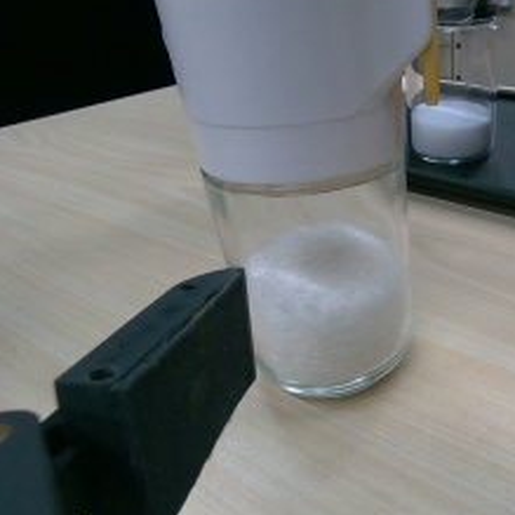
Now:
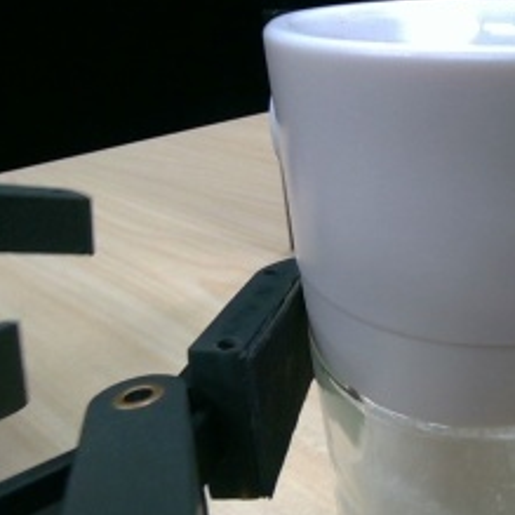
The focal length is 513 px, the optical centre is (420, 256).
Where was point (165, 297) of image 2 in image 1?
[153, 200]
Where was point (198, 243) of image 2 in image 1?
[181, 164]
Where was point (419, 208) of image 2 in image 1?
out of view
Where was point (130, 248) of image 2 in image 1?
[122, 170]
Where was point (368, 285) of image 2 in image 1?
[217, 9]
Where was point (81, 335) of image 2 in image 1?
[83, 227]
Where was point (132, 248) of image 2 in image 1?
[124, 170]
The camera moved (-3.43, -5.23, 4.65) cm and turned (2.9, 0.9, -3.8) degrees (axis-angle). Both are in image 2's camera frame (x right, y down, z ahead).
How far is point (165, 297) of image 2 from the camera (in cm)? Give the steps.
In image 1: (153, 200)
Lens distortion: small
Corrected for the turn = (153, 200) rotated by (-2.9, -0.9, 3.8) degrees = (148, 208)
Parallax in y = 208 - 297 = -89 px
Pixels from centre = 208 - 256 = -48 px
Depth = (focal length * move down - pixels from centre * move ahead) / parallax = (513 * (-5.23) - (-48) * 4.65) / (-89) = (-2682.99 - (-223.2)) / (-89) = -2459.79 / (-89) = 27.6 cm
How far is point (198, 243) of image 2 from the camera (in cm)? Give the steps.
In image 1: (181, 164)
Lens distortion: small
Corrected for the turn = (181, 164) rotated by (-2.9, -0.9, 3.8) degrees = (179, 174)
Parallax in y = 174 - 243 = -69 px
Pixels from centre = 174 - 256 = -82 px
Depth = (focal length * move down - pixels from centre * move ahead) / parallax = (513 * (-5.23) - (-82) * 4.65) / (-69) = (-2682.99 - (-381.3)) / (-69) = -2301.69 / (-69) = 33.4 cm
